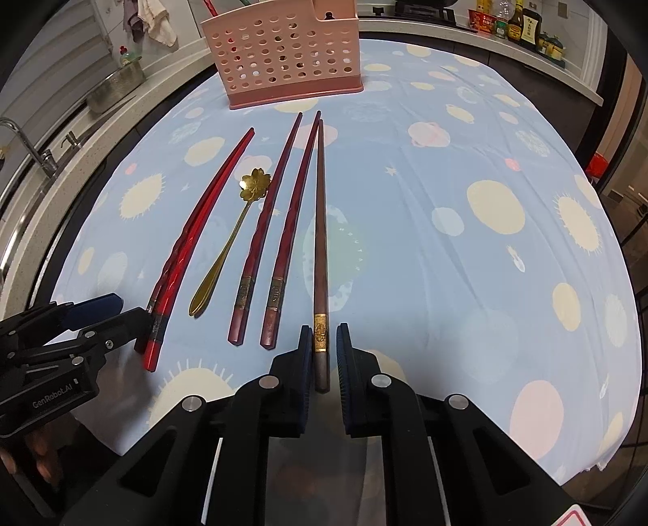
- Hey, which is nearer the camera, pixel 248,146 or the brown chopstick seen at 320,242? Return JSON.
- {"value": "brown chopstick seen at 320,242"}
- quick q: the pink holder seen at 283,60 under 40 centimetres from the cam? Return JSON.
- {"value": true}
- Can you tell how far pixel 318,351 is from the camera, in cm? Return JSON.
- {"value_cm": 12.1}
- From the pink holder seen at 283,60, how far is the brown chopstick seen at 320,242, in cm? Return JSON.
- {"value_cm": 24.6}
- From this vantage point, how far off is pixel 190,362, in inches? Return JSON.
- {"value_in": 5.0}
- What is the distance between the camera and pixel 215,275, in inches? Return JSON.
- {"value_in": 6.0}
